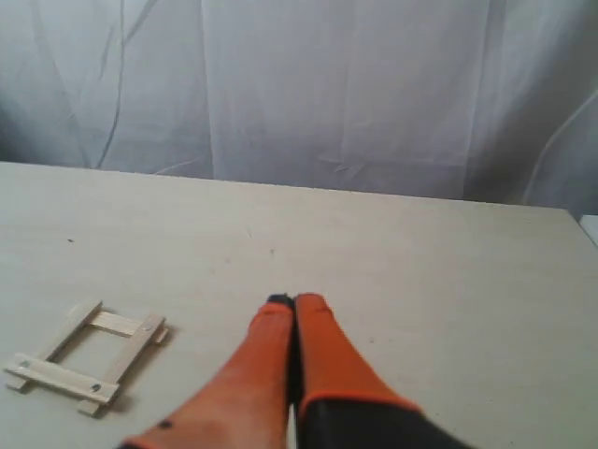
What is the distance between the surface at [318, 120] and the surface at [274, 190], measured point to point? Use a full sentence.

Taking depth into account, the surface at [318, 120] and the surface at [274, 190] are 16.2 cm apart.

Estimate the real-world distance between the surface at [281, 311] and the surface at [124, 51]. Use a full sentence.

The actual distance between the surface at [281, 311] and the surface at [124, 51] is close to 81.1 cm.

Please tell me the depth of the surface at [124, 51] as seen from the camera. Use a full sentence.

From where the picture was taken, the surface at [124, 51] is about 80.2 cm away.

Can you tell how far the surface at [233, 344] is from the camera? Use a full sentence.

From the lens, the surface at [233, 344] is about 46.9 cm away.

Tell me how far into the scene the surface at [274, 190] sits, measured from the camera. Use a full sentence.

The distance from the camera to the surface at [274, 190] is 75.4 cm.

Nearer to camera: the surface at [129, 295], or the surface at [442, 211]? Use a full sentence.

When the surface at [129, 295] and the surface at [442, 211] are compared by distance to the camera, the closer is the surface at [129, 295].

